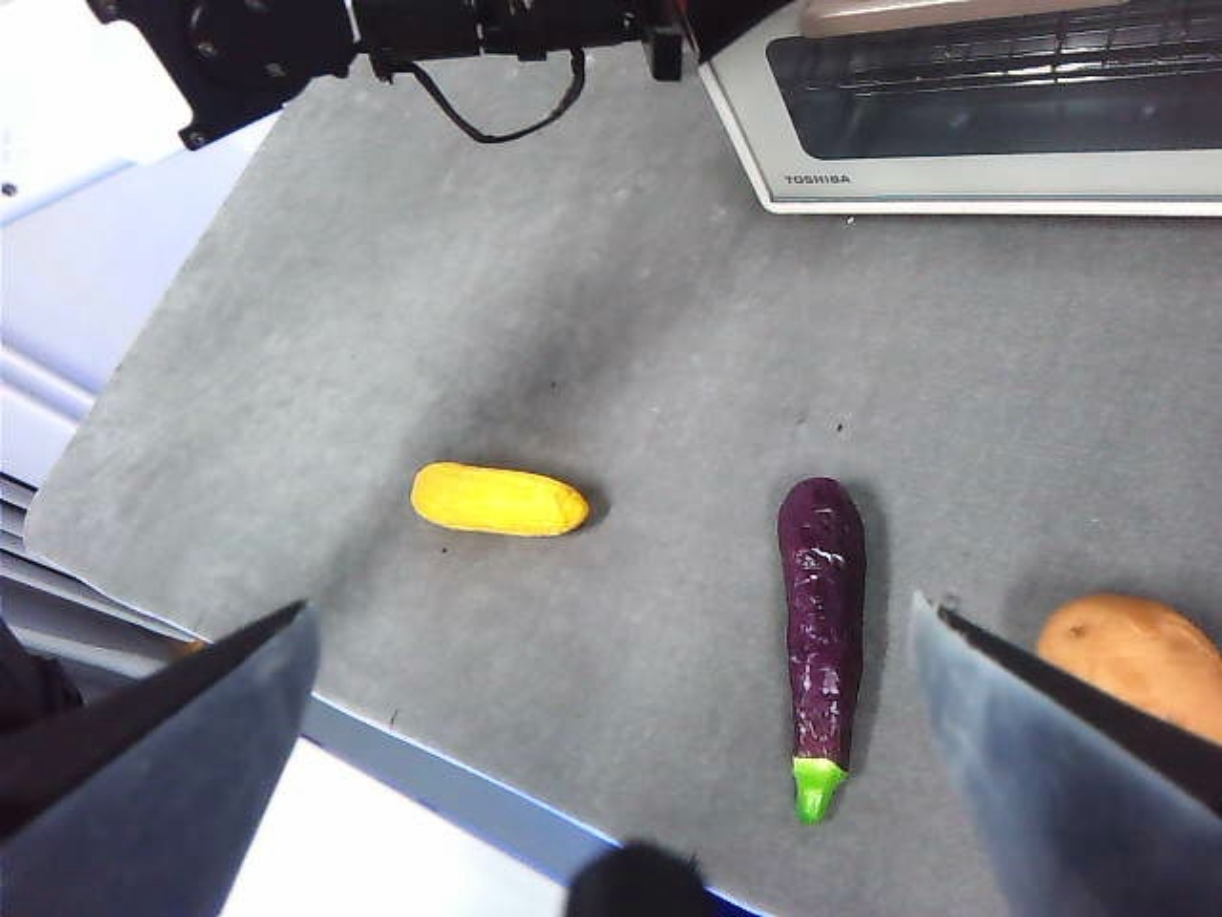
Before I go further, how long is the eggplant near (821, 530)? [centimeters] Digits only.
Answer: 15.1
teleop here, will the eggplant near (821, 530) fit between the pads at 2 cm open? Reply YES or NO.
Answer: NO
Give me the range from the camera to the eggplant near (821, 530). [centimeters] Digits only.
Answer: 43.4
